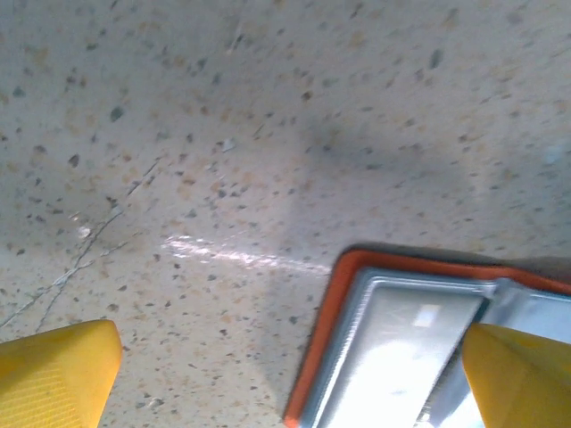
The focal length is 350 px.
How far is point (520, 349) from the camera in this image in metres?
0.073

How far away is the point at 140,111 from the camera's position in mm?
97

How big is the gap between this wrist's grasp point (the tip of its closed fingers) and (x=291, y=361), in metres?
0.064

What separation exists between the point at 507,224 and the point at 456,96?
2.39 inches

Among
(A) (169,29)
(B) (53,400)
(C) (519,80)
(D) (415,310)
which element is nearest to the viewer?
(B) (53,400)

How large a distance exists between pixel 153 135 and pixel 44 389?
0.066 meters

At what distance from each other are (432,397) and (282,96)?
0.503 ft

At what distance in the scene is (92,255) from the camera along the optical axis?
0.113 metres

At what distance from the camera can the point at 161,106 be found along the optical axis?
0.097m

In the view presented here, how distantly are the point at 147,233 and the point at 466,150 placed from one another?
0.112 meters

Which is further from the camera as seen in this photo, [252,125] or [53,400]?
[252,125]

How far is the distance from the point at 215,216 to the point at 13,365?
0.206ft

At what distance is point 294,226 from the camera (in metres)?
0.122

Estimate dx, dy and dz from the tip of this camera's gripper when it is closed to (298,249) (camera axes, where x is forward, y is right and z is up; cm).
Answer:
(3.3, 0.3, 2.1)

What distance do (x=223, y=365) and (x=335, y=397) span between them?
1.97 inches

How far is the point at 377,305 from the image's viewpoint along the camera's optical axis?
0.129 m

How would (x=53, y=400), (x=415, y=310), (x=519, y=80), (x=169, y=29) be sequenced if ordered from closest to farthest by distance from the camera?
(x=53, y=400)
(x=169, y=29)
(x=519, y=80)
(x=415, y=310)

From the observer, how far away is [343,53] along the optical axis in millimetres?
100

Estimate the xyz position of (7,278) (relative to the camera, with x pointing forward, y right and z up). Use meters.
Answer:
(0.111, -0.089, -0.021)

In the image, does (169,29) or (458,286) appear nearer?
(169,29)

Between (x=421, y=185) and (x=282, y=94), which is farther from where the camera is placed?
(x=421, y=185)

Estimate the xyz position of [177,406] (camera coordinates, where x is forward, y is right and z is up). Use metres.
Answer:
(0.149, -0.047, -0.083)

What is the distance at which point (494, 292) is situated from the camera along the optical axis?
140 millimetres

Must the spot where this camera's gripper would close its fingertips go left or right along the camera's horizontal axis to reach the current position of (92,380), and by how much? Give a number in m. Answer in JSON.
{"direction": "left", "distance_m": 0.047}

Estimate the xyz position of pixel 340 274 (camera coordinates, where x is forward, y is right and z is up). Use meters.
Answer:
(0.133, 0.021, -0.023)

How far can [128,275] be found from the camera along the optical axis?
0.118 metres

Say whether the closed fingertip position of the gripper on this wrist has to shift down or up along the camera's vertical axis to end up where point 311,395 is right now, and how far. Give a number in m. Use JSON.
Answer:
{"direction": "down", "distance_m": 0.047}
